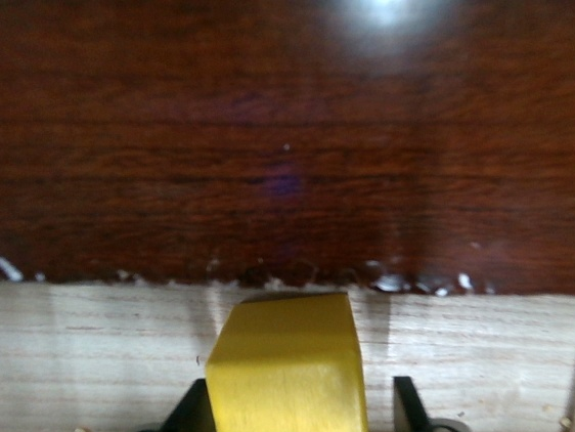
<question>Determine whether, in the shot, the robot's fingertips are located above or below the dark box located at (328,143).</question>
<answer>Below.</answer>
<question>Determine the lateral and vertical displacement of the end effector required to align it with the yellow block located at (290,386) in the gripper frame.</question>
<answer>Left 0.1 centimeters and up 2.4 centimeters.</answer>
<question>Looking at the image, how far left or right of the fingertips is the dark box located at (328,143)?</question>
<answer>Right 1.0 centimeters.</answer>
